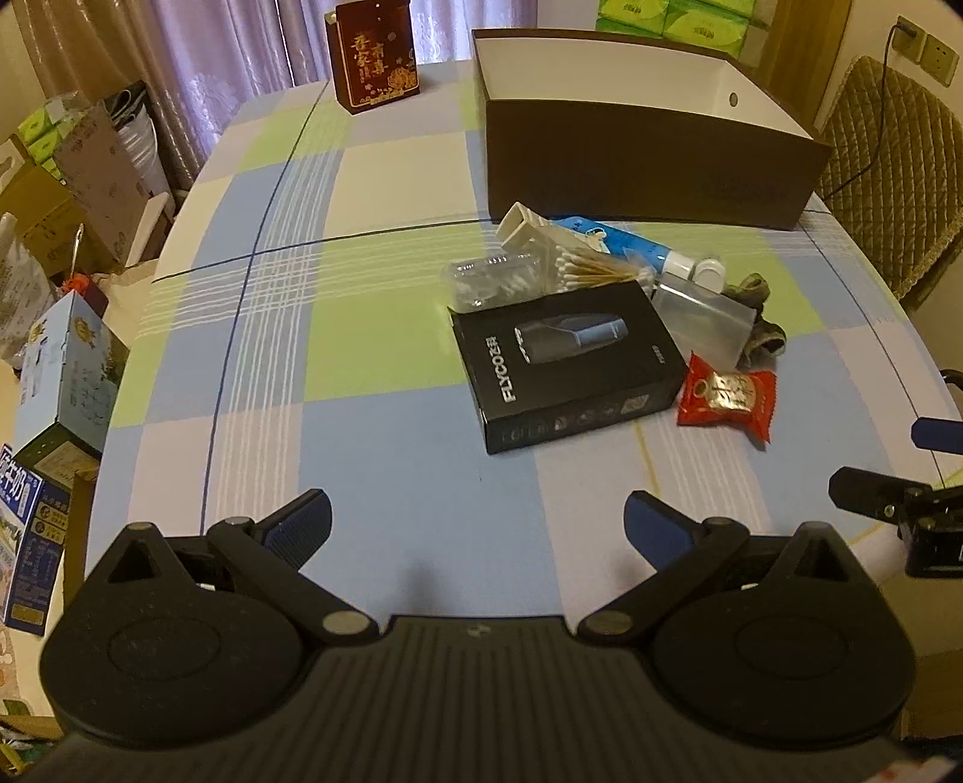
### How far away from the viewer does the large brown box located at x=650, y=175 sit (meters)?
0.36 meters.

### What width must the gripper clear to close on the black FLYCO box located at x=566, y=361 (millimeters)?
88 millimeters.

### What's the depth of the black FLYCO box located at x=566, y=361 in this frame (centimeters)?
25 centimeters.

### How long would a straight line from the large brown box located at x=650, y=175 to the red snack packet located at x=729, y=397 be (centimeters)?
22 centimeters.

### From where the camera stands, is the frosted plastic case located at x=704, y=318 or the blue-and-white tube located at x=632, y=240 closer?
The frosted plastic case.

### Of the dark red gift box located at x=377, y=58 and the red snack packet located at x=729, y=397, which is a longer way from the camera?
The dark red gift box.

